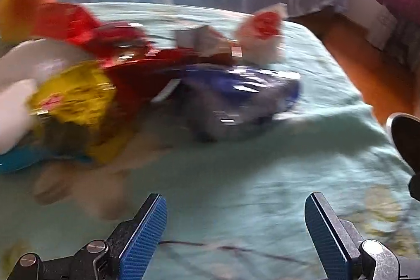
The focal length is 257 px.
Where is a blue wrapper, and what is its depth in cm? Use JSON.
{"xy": [241, 100], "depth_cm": 16.8}
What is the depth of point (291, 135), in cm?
20.7
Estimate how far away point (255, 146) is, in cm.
19.2
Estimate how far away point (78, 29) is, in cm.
15.7
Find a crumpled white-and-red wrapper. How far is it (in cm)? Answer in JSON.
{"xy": [263, 33], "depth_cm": 26.3}
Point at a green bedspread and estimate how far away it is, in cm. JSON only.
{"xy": [246, 174], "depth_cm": 17.7}
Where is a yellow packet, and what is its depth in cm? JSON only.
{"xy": [76, 103], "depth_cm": 12.8}
